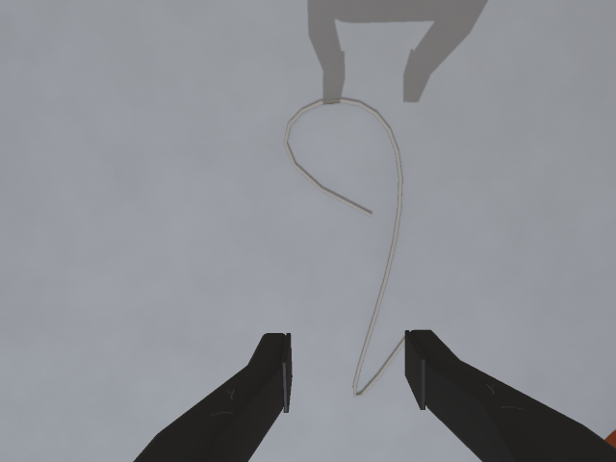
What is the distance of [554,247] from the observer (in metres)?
0.33

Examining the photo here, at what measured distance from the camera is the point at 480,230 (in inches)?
12.89

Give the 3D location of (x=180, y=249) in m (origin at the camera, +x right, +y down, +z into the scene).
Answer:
(-0.100, 0.015, 0.337)

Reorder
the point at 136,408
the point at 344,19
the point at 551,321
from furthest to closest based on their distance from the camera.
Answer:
1. the point at 136,408
2. the point at 551,321
3. the point at 344,19

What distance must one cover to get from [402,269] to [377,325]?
0.05 m

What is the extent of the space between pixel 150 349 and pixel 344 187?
204 mm

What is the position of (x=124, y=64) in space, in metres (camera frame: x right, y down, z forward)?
(-0.134, -0.122, 0.317)

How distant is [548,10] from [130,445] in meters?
0.47

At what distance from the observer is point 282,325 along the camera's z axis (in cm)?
34.5

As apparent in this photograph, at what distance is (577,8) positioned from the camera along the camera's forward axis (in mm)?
301

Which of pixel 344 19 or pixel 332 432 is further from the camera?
pixel 332 432

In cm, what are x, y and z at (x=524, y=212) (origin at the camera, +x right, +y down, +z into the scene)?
(16.2, -1.4, 32.4)

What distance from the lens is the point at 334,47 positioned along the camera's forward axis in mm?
310

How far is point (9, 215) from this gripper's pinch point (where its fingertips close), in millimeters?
316

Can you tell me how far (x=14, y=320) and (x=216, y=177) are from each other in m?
0.20

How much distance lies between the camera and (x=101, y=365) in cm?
35.5

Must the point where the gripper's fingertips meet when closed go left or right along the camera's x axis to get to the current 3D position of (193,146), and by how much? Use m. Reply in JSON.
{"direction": "left", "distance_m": 0.099}

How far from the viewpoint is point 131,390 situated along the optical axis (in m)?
0.36

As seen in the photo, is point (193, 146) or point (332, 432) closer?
point (193, 146)

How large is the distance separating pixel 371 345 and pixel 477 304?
8.9 centimetres

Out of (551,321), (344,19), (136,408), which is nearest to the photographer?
(344,19)

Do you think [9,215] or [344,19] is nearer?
[344,19]

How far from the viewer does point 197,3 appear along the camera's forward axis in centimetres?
30.8

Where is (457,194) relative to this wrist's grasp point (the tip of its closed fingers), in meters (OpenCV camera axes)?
(0.098, -0.069, 0.176)

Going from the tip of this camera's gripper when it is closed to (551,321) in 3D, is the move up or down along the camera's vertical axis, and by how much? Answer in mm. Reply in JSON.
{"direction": "down", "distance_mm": 29}

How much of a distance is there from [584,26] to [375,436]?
0.35m

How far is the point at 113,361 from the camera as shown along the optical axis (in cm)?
35.4
